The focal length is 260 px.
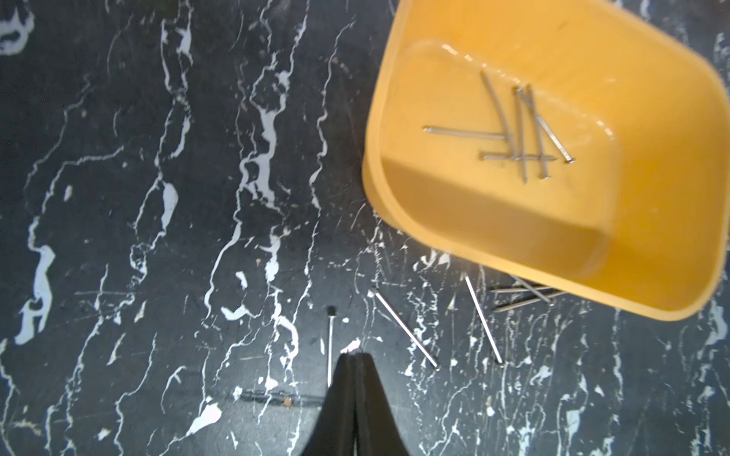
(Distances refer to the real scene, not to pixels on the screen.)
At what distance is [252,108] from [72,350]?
17.2cm

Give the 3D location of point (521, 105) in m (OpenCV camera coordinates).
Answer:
(0.134, -0.089, 0.207)

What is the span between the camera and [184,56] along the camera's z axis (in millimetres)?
165

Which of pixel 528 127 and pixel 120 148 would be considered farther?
pixel 528 127

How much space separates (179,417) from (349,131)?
8.01 inches

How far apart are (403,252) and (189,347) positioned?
5.94 inches

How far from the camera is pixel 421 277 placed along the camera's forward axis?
0.623ft

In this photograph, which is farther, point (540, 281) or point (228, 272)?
point (228, 272)

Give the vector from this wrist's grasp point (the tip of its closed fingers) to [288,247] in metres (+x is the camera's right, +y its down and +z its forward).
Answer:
(-0.046, -0.035, 0.077)

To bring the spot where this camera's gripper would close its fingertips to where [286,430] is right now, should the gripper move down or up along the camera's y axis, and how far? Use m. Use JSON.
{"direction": "down", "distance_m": 0.078}

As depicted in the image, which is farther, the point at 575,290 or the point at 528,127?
the point at 528,127

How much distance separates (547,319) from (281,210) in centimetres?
22.8

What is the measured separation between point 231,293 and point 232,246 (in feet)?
0.09

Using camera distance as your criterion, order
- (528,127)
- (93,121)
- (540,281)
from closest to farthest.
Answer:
1. (540,281)
2. (93,121)
3. (528,127)

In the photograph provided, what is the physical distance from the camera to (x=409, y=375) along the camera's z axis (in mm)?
185

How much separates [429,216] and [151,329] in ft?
0.63

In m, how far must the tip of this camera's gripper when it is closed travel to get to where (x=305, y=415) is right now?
0.11

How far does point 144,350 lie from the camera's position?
154 millimetres

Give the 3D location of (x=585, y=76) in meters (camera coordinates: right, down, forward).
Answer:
(0.171, -0.102, 0.190)

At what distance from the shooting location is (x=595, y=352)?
21.8 cm

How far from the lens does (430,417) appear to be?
0.19 m

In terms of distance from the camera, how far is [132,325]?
0.502 feet

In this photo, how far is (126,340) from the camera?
152 millimetres

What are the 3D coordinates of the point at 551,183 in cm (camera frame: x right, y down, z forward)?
(16.1, -3.0, 21.0)

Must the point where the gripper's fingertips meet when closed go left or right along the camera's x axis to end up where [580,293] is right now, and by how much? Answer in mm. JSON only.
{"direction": "right", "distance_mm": 122}

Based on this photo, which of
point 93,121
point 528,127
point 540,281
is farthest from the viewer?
point 528,127

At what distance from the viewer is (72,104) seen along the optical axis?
0.15 meters
